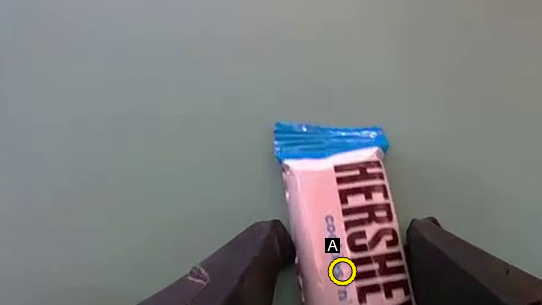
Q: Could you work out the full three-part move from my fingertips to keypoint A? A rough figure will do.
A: left: 3 mm, down: 3 mm and back: 10 mm
